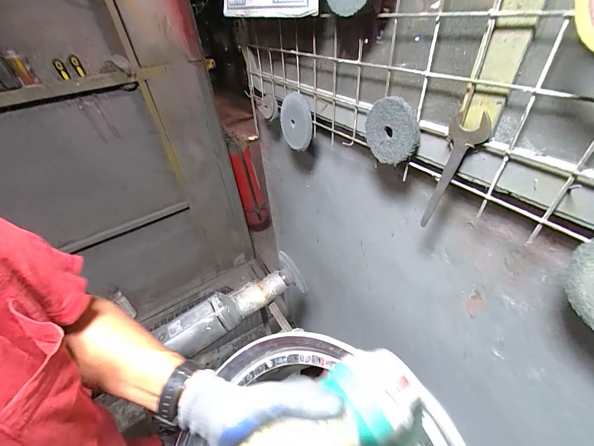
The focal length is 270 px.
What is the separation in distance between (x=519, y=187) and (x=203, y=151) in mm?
1218

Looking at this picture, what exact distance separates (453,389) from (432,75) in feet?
2.000

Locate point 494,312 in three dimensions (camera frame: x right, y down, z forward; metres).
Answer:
(0.305, 0.138, 0.419)

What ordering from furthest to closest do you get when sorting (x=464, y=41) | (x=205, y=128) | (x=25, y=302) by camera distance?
1. (x=205, y=128)
2. (x=464, y=41)
3. (x=25, y=302)

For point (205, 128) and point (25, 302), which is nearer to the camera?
point (25, 302)

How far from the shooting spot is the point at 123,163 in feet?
3.729

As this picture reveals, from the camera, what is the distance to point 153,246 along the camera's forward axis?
1.441m

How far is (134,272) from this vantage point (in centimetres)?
146.7

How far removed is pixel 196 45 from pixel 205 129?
32.2cm

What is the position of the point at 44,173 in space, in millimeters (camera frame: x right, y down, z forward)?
(-950, -184, 1022)

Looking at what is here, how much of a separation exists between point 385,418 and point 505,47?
1.140ft

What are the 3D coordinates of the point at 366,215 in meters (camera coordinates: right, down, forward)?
(0.155, -0.017, 0.601)

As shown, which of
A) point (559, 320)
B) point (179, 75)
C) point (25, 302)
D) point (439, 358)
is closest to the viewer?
point (25, 302)

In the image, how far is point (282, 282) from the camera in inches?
28.09

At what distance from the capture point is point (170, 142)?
3.879ft

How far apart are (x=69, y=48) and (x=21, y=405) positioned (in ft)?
3.730

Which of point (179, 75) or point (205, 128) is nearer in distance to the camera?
point (179, 75)

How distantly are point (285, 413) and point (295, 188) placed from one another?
2.139ft

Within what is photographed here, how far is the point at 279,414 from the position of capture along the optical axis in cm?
23.4

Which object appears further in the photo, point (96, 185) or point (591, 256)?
point (96, 185)

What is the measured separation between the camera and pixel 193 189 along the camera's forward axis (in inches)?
52.48

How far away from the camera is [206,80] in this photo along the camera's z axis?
1164 millimetres

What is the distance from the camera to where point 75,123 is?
1013mm
